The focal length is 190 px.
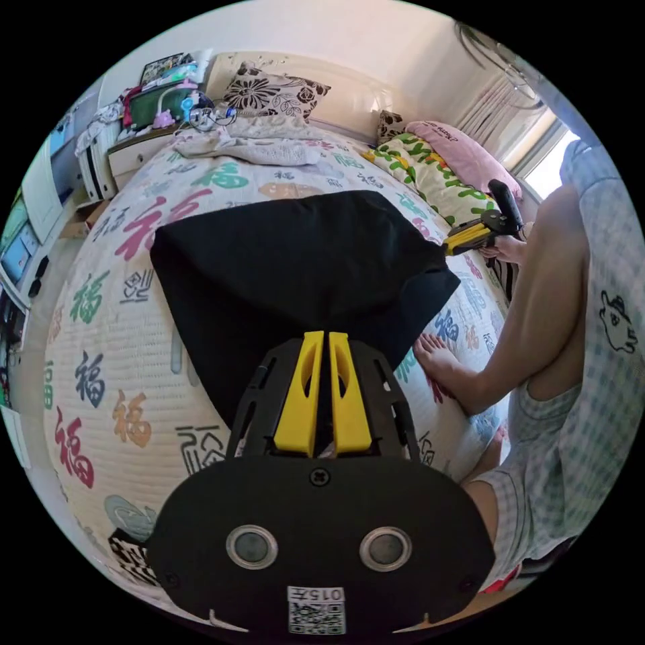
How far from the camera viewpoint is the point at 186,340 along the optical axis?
7.73 inches

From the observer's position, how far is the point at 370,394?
0.08 m

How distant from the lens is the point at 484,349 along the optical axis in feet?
1.37

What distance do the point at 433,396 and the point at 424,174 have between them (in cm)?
111.4

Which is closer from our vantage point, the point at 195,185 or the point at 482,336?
the point at 195,185

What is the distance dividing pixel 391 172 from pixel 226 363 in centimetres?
113.6

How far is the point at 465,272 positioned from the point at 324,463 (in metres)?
0.75

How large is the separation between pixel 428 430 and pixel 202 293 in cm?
42.0

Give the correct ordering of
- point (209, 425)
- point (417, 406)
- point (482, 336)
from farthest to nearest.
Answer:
point (482, 336)
point (417, 406)
point (209, 425)

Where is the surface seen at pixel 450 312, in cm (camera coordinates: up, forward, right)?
(4.1, 41.4, 31.9)

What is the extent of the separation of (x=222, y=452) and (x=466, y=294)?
682 millimetres

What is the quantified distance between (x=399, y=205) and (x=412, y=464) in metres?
0.76

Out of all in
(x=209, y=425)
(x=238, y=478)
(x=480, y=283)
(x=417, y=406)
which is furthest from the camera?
(x=480, y=283)

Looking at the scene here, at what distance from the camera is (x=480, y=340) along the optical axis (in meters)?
0.43

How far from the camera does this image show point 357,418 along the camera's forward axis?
6.9cm

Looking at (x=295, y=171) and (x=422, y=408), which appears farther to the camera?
(x=295, y=171)

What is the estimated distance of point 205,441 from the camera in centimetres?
16.4

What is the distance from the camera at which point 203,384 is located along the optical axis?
0.19 meters

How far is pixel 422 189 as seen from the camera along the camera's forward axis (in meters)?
0.76

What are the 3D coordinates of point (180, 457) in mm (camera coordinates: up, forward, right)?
(-147, 145, -165)

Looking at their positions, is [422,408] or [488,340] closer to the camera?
[422,408]

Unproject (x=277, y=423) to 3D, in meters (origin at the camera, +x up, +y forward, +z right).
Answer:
(-0.037, 0.068, -0.018)

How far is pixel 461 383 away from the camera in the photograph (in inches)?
12.64
